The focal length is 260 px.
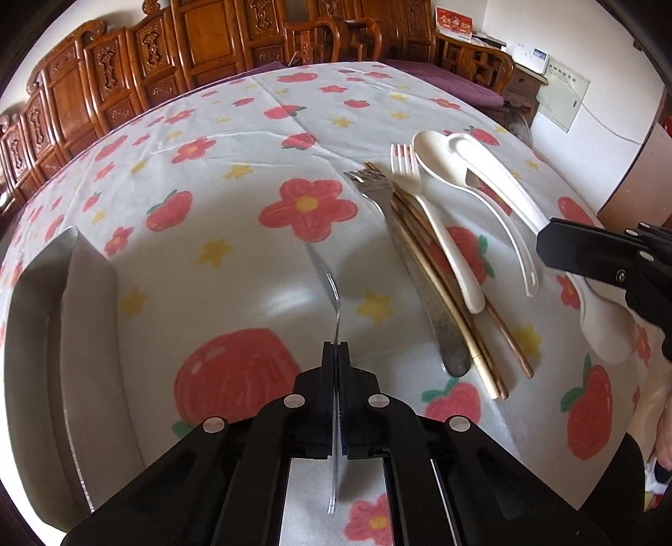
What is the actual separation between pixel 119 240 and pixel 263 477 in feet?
0.770

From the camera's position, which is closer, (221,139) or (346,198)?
(346,198)

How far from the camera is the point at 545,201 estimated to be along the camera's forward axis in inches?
8.12

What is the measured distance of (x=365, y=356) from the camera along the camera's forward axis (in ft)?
0.429

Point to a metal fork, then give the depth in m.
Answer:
(403, 251), 0.162 m

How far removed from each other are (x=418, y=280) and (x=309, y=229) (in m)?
0.079

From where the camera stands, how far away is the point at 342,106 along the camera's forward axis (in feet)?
0.922

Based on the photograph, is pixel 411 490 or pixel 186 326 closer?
pixel 411 490

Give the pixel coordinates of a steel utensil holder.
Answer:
[54, 336]

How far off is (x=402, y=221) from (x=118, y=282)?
22.3 centimetres

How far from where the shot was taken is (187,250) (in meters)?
0.164

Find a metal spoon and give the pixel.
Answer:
(332, 285)

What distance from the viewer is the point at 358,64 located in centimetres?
43.6

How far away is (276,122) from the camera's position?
0.845ft

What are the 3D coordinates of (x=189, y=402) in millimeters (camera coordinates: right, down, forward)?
(-80, 64, 115)

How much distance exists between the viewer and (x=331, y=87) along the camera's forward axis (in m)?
0.328

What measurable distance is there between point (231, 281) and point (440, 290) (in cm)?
12.8

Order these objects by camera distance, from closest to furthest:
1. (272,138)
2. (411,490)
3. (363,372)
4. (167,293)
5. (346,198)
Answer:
(411,490) < (363,372) < (167,293) < (346,198) < (272,138)

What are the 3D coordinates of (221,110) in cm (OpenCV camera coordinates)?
(-17.2, -26.4, 29.5)

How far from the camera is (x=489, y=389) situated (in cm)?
11.8
